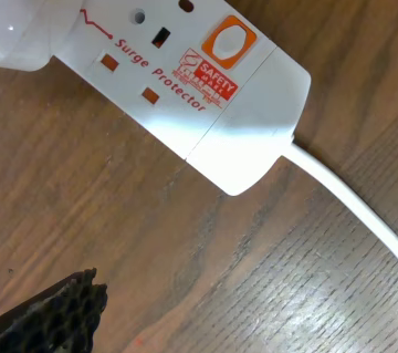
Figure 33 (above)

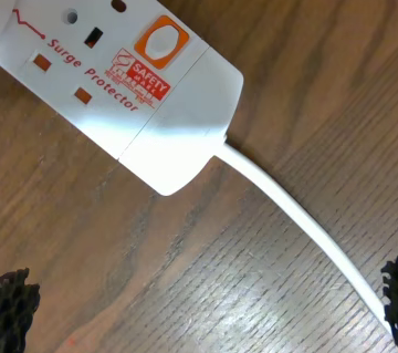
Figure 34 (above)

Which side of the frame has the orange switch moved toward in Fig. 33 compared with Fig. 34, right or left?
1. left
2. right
2
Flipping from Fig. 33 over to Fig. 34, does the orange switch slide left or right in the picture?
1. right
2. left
2
